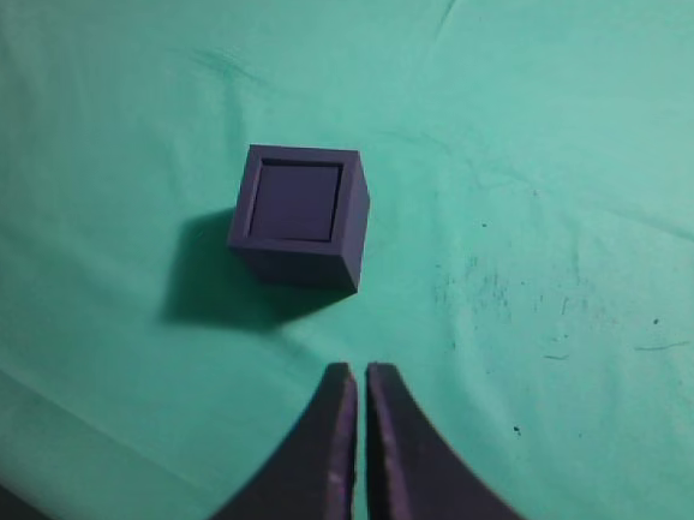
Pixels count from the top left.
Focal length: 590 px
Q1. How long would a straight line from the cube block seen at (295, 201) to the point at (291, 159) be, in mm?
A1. 32 mm

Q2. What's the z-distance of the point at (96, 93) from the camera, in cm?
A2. 57.2 cm

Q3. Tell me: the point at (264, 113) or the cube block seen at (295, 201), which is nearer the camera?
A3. the cube block seen at (295, 201)

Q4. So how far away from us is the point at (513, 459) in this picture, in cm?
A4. 39.9 cm

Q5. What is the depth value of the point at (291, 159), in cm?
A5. 41.2 cm

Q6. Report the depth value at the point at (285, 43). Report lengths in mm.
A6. 557 mm

